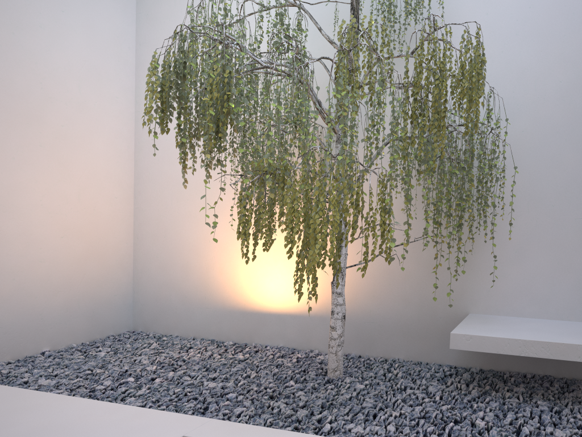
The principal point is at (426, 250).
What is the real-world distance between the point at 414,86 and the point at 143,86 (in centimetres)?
314

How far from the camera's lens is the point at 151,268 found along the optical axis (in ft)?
14.5

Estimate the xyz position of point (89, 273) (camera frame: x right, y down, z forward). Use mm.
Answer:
(-2849, 196, 4057)

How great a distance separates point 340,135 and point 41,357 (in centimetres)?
285

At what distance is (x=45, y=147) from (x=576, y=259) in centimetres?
409

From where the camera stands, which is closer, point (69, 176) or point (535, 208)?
point (535, 208)

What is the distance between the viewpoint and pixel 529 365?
11.6 feet

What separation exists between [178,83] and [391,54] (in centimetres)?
108

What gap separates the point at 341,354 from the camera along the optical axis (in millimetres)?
3328

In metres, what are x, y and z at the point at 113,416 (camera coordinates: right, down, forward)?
(-1.62, 0.87, 2.52)

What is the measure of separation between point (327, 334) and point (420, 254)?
1.05 m

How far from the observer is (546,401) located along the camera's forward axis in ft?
9.89

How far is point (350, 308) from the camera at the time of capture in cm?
390

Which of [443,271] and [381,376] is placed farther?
[443,271]

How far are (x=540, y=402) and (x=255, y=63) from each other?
2659 millimetres

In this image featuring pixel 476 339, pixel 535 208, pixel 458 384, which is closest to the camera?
pixel 476 339

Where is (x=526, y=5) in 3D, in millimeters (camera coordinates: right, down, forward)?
(692, -1757, 3433)

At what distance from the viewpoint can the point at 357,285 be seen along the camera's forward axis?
12.7 feet

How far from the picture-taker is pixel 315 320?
399 cm

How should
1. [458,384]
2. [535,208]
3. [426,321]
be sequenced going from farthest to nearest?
1. [426,321]
2. [535,208]
3. [458,384]

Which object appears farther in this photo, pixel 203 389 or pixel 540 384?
pixel 540 384

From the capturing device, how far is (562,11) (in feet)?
11.1

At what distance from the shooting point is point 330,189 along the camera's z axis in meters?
2.24
